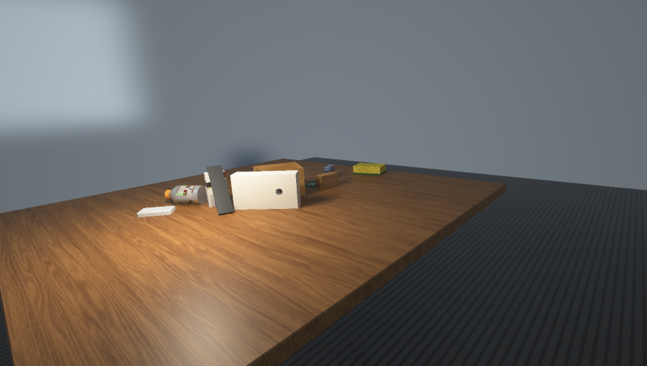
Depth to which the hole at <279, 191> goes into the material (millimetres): 37 mm
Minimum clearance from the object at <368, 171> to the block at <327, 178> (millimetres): 178 mm
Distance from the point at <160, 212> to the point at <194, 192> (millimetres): 107 mm
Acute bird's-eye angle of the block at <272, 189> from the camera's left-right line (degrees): 5 degrees
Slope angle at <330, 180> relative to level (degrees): 90 degrees
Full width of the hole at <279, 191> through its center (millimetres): 19 mm
